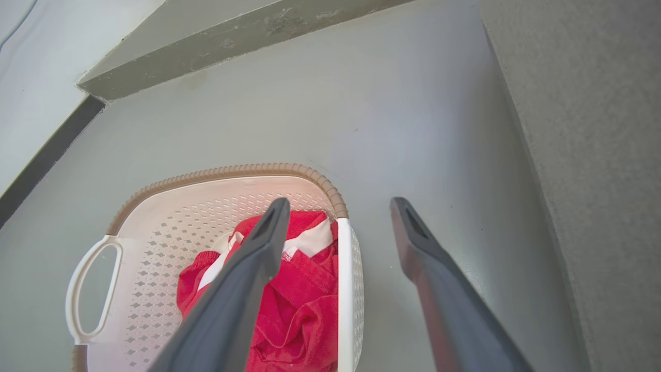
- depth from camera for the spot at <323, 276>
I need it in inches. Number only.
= 9.2
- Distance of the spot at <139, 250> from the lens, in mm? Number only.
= 289
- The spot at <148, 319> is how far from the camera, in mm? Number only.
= 287
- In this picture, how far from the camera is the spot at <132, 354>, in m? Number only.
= 0.260
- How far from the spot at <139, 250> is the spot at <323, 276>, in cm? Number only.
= 22.2
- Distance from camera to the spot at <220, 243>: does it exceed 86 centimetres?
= No.
